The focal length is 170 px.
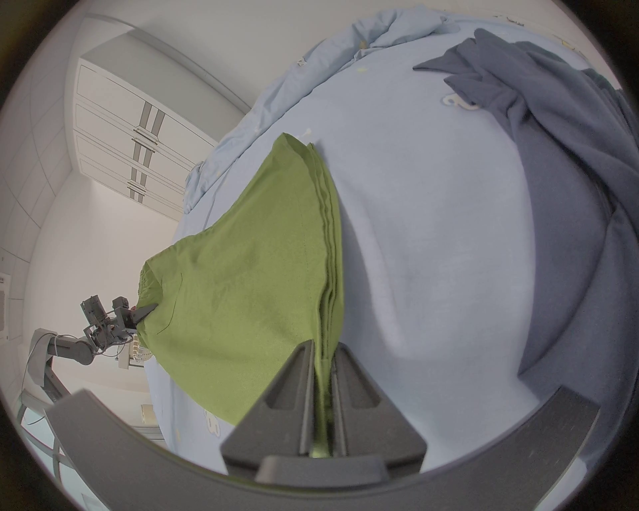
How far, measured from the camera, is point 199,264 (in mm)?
211

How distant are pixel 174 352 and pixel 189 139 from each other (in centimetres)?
137.4

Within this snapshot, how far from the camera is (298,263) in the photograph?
0.124 m

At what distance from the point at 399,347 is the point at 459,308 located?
3.5cm

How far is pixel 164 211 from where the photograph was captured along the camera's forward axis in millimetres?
1655

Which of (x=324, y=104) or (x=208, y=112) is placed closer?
(x=324, y=104)

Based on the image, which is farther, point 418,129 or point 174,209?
point 174,209

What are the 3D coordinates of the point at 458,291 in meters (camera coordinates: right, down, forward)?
(0.066, 0.017, 0.067)

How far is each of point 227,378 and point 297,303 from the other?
10.4 cm

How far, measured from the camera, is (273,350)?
0.358 ft

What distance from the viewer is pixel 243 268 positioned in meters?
0.162

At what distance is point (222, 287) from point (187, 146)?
4.641 ft

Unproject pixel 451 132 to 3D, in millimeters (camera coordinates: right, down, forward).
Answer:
(100, -93, 92)

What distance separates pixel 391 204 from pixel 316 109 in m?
0.275

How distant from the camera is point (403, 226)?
9.6 centimetres

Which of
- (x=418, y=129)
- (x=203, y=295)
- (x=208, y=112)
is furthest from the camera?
(x=208, y=112)

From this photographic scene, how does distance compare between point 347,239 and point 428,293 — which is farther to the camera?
point 347,239

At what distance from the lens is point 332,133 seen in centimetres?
18.4

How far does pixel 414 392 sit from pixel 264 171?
22.8cm

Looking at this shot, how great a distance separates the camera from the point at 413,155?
107 mm

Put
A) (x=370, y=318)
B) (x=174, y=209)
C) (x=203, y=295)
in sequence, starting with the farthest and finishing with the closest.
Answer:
1. (x=174, y=209)
2. (x=203, y=295)
3. (x=370, y=318)

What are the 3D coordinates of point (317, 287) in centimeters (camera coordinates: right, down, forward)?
(-0.1, 1.9, 10.3)

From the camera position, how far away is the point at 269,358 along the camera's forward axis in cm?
10.9
